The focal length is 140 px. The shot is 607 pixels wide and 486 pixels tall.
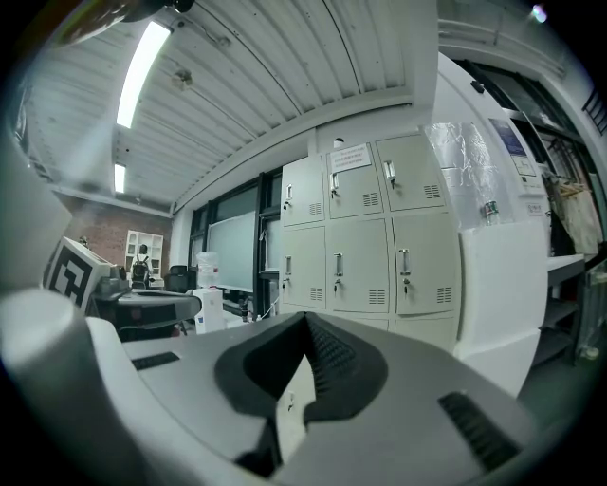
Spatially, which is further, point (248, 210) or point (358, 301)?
point (248, 210)

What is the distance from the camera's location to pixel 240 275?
7.411 ft

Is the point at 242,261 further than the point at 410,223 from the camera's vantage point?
Yes

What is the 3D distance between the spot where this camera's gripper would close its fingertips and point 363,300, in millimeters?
601

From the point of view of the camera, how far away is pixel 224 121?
1.44 m

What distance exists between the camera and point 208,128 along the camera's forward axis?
148.1cm

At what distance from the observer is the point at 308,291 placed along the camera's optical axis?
0.74 meters

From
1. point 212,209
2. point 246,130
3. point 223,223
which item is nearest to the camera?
point 246,130

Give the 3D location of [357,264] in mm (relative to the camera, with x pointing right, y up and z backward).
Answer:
(244, -94, -640)

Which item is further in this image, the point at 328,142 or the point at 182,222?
the point at 182,222

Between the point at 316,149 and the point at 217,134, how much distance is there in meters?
1.53

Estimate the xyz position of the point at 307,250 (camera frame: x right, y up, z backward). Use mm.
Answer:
(19, -33, -773)

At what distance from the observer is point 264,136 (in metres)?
1.78

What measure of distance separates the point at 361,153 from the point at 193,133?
2363 millimetres

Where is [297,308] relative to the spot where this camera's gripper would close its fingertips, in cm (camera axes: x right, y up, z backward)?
(-3.1, -30.4, -64.6)

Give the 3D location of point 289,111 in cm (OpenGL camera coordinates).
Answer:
(-18.1, 165.1, -141.9)

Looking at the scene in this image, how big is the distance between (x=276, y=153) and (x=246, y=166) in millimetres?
626

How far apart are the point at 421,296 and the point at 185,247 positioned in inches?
181.18

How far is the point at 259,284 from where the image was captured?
6.293ft

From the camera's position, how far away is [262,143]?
1.78 m

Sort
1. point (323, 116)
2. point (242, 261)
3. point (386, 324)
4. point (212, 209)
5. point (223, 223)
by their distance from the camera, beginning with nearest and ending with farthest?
point (386, 324) → point (323, 116) → point (242, 261) → point (223, 223) → point (212, 209)

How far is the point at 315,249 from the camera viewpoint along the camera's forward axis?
75.2cm

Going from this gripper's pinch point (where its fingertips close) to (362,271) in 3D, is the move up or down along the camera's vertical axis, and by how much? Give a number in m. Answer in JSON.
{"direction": "down", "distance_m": 0.074}

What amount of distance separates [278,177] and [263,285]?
1.71m

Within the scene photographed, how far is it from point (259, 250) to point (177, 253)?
9.692 feet

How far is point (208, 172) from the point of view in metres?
2.48

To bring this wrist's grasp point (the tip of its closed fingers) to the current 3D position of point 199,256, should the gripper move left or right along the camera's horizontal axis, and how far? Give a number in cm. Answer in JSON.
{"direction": "left", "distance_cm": 137.5}
